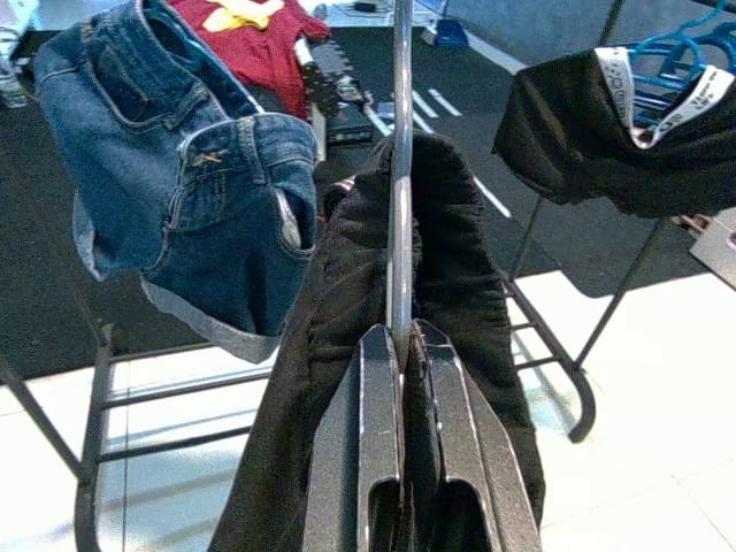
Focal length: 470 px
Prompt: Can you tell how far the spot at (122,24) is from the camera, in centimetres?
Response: 38.3 centimetres

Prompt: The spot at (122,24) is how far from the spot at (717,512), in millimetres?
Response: 1358 millimetres

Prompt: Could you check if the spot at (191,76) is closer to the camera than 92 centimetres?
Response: Yes

